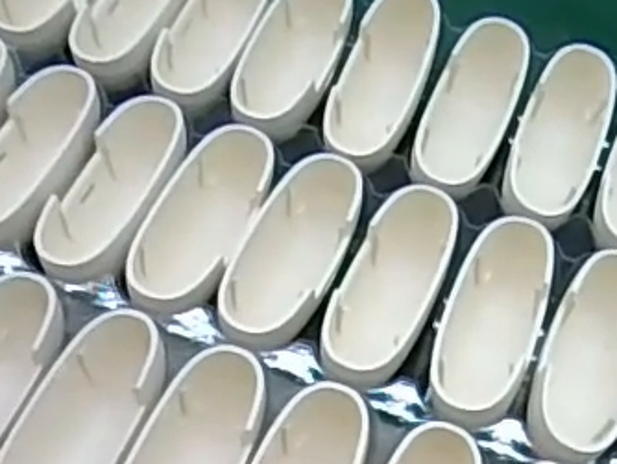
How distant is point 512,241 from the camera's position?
0.333 meters

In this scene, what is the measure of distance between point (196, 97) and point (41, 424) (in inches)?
4.71

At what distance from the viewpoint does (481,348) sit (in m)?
0.314

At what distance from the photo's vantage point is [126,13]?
38.6 centimetres

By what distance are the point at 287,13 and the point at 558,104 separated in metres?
0.102

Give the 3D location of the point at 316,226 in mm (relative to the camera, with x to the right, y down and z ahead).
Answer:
(3, -2, 329)

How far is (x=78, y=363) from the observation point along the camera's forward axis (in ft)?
0.983

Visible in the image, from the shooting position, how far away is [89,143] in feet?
1.107

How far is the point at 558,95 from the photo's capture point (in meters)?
0.365

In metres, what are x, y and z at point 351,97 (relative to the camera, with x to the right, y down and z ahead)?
(0.015, -0.046, 0.357)

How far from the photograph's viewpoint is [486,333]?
0.316 m

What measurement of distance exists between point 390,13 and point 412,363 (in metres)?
0.130

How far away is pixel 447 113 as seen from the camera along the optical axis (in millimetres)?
367

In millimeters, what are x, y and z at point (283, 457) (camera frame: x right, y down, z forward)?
(-7, 63, 287)

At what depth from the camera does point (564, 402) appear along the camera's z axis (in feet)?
0.995
